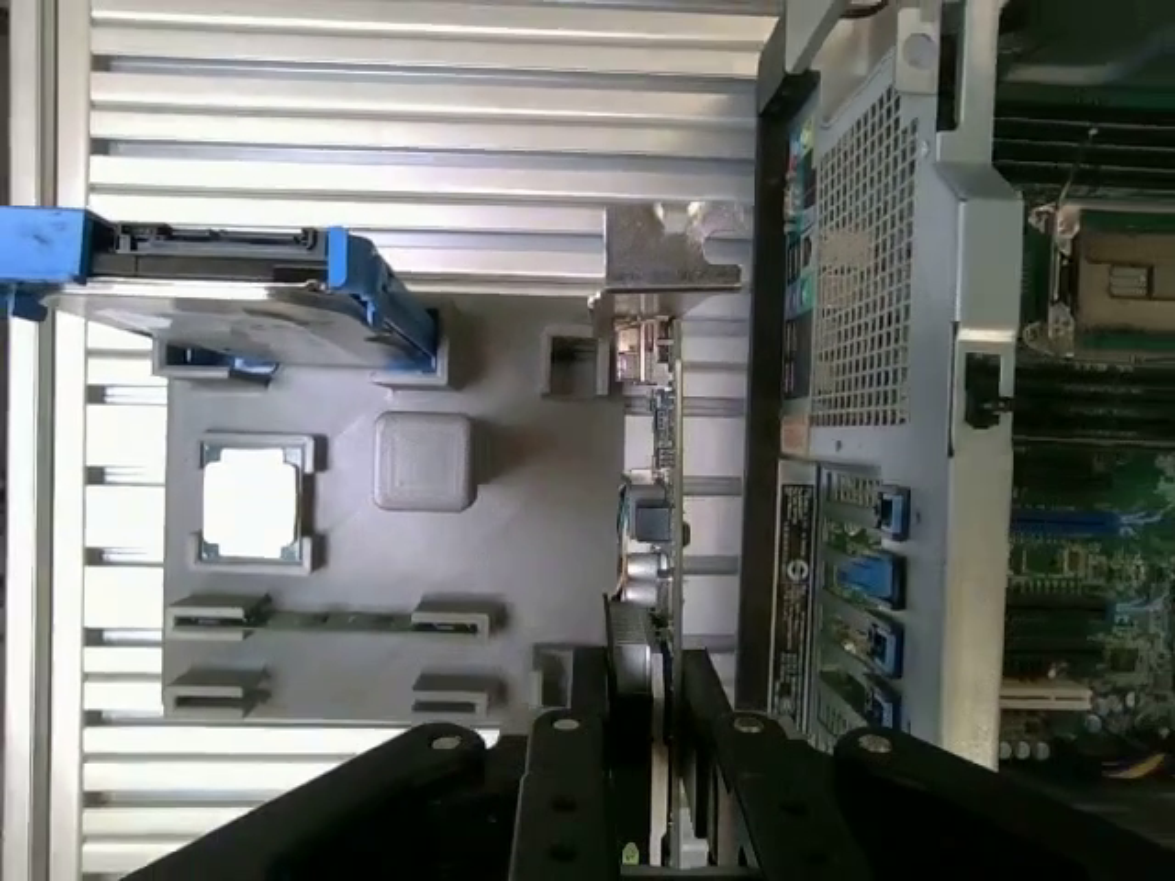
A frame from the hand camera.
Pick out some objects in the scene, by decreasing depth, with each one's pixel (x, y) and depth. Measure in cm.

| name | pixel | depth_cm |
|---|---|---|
| green motherboard | [1091, 602] | 34.1 |
| metal computer case | [917, 246] | 21.0 |

